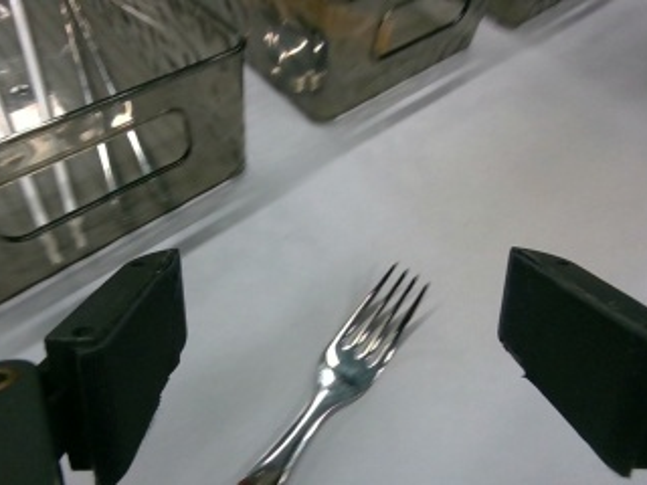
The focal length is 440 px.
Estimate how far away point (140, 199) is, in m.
0.198
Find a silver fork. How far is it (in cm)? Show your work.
Pixel: (356, 354)
Edge pixels: (317, 371), (354, 399)
Size in pixels = √((354 - 317)² + (399 - 371)²) = 46 px
Actual size ≈ 1.9 cm
Depth = focal length × actual size / size in pixels = 440 × 1.9 / 46 = 18.2 cm
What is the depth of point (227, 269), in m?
0.207
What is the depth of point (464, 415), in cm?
17.9
